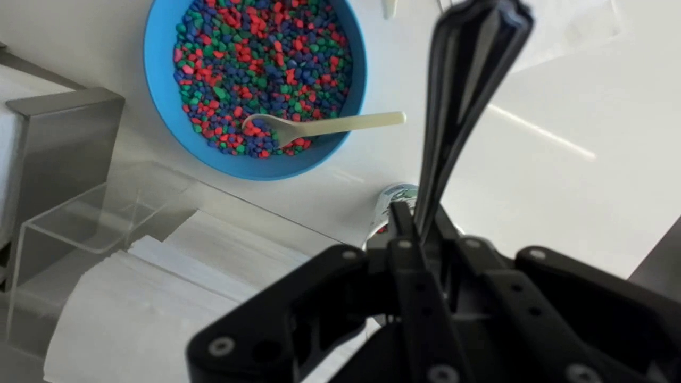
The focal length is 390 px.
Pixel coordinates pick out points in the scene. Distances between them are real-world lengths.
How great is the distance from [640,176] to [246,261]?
1.263 feet

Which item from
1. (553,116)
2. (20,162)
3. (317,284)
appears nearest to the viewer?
(317,284)

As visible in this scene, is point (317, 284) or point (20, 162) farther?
point (20, 162)

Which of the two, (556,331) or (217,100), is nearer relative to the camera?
(556,331)

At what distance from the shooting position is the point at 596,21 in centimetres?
33.1

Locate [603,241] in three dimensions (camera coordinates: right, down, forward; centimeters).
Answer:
(26.7, 5.0, 40.2)

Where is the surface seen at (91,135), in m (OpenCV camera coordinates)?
(-0.229, -0.052, 0.355)

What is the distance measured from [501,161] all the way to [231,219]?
28.3 cm

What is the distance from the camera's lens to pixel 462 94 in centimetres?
11.3

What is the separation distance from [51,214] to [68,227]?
0.02 meters

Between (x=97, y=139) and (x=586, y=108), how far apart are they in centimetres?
45.4

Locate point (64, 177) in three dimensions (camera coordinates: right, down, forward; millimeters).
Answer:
(-245, -14, 344)

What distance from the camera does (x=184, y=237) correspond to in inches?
14.02

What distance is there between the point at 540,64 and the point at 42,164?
42.5cm

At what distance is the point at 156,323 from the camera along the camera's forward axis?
9.67 inches

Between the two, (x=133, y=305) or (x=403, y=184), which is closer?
(x=133, y=305)

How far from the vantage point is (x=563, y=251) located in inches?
16.12

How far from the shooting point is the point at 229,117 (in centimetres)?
33.9

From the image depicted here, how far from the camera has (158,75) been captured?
31.6 centimetres

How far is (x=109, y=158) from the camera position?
0.40 m

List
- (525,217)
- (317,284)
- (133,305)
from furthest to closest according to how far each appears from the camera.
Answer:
1. (525,217)
2. (133,305)
3. (317,284)

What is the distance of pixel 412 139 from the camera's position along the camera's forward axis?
1.241 feet
